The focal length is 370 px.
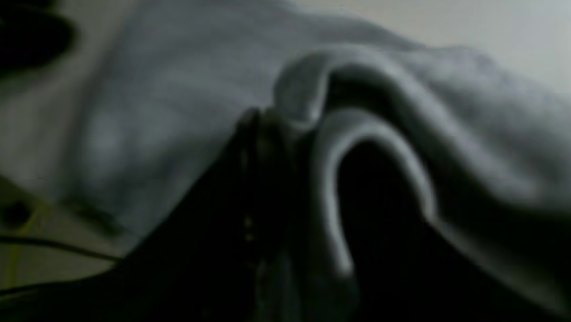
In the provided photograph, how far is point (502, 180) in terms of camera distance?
189 millimetres

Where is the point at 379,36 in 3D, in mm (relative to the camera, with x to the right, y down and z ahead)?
(61, -80, 237)

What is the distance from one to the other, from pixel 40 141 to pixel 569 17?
372 millimetres

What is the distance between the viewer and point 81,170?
10.97 inches

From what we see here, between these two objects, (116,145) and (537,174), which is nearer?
(537,174)

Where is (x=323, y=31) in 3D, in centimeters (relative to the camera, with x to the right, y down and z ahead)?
(2.6, -8.6, 24.6)

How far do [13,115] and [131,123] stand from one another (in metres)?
0.106

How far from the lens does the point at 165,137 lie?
265 mm

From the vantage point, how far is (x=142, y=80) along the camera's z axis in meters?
0.273

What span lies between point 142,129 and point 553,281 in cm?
26.7

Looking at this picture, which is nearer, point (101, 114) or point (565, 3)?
point (565, 3)

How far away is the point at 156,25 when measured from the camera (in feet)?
0.902

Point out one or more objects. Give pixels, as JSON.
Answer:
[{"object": "T-shirt", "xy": [471, 149]}]

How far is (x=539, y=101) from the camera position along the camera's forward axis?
0.683ft

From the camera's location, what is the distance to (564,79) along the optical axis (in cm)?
21.0

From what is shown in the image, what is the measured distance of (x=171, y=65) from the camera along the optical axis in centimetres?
26.9

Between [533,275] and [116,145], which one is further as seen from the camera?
[116,145]

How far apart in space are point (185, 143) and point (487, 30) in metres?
0.208
